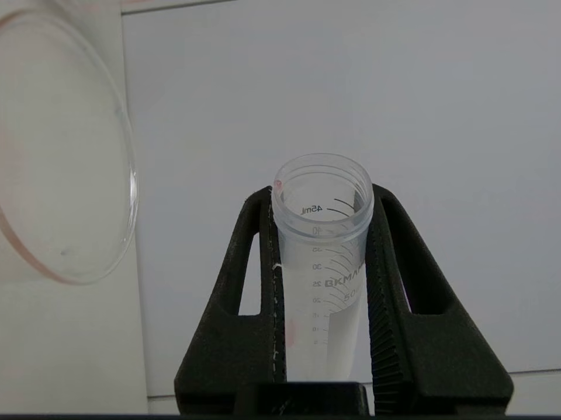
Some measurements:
Where along the depth axis is the empty tube at <321, 263>, counting from the camera? Approx. 15.2 cm.
Quick check: how far is the empty tube at <321, 263> from the spot at pixel <475, 256>? Approx. 26.6 cm.
I want to know how far the spot at pixel <475, 256> is from the camera. Approx. 35.6 cm.
Estimate depth: the spot at pixel <125, 274>. Approx. 35.4 cm.
